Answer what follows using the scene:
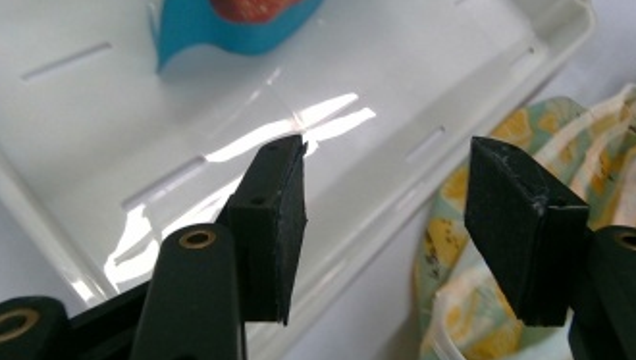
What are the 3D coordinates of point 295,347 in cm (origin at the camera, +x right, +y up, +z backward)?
(-0.8, -6.4, -16.4)

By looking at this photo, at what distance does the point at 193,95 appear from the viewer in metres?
0.186

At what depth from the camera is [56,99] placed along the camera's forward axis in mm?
166

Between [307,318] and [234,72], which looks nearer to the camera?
[307,318]

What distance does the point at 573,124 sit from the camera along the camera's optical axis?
21.7 cm

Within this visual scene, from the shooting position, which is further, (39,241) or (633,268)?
(39,241)

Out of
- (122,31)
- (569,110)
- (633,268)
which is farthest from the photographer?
(569,110)

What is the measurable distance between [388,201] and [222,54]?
104 mm

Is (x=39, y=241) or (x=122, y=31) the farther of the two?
(x=122, y=31)

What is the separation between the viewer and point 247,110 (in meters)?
0.191

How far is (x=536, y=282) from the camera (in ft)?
0.242

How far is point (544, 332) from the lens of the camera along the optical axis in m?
0.137

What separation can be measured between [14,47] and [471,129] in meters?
0.216

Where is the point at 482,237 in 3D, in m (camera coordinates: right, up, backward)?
(0.037, -0.013, -0.093)

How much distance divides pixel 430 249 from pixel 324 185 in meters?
0.055

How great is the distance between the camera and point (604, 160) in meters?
0.211

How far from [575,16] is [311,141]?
0.206 meters

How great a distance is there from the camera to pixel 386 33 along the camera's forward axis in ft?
0.781

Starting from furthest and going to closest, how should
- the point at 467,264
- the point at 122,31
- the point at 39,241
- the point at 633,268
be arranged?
the point at 122,31, the point at 467,264, the point at 39,241, the point at 633,268

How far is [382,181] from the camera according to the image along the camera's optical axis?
0.658 feet

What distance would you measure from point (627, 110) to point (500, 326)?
0.539ft

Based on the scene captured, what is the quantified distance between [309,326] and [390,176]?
0.080 metres

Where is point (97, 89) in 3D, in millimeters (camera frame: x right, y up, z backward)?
(-89, 37, -173)
